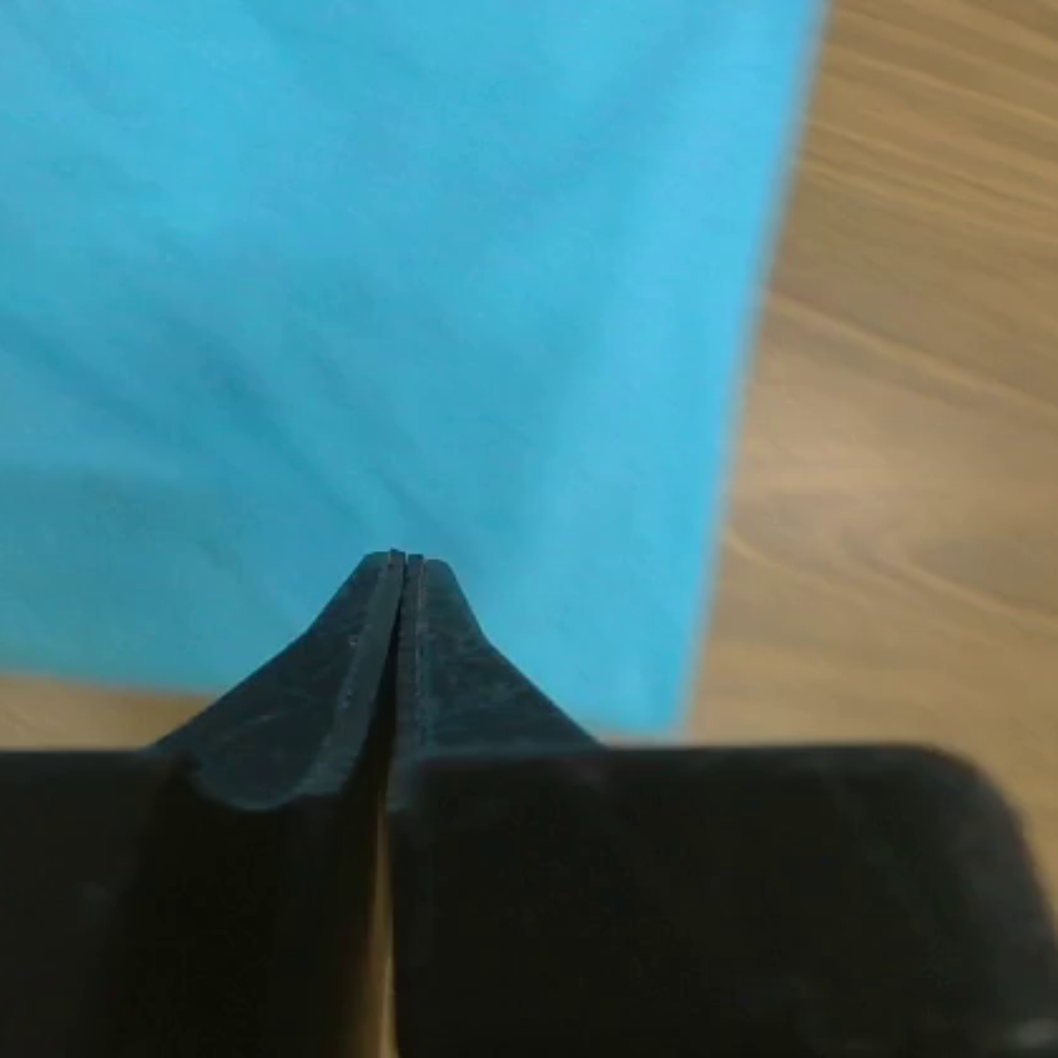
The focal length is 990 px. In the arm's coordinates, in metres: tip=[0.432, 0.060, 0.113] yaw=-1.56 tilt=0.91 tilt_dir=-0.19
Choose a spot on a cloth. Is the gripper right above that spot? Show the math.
Cloth: at (149, 233)
Going straight down, the gripper lands at: (330, 535)
Error right in the picture ≈ -0.040 m
Error up in the picture ≈ 0.070 m
Picture right, in the arm's axes = (cos(yaw), sin(yaw)) = (cos(-1.56), sin(-1.56)) = (0.011, -1.000)
Picture up, in the arm's axes = (-sin(yaw), cos(yaw)) = (1.000, 0.011)
Move = error right × picture right + error up × picture up = -0.040 × (0.011, -1.000) + 0.070 × (1.000, 0.011) = (0.070, 0.041) m
New position = tip + move = (0.432, 0.060) + (0.070, 0.041) = (0.502, 0.101) m
Distance to move = √(0.070² + 0.041²) = 0.081 m
Lined up (within 0.02 m)? 0.081 ≥ 0.02, so no
